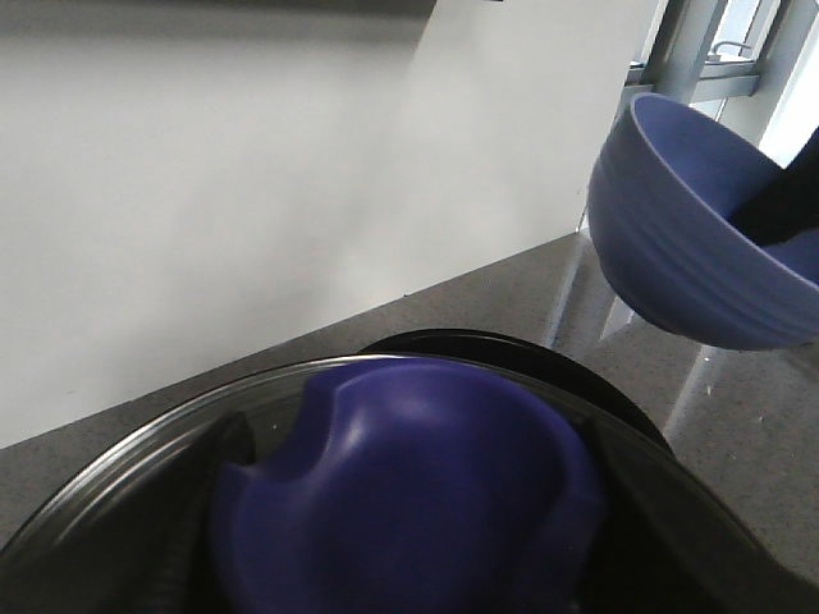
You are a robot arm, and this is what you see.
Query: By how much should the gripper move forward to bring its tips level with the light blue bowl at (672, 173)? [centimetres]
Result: About 16 cm along the axis.
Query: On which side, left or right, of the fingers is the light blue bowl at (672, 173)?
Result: Easy: right.
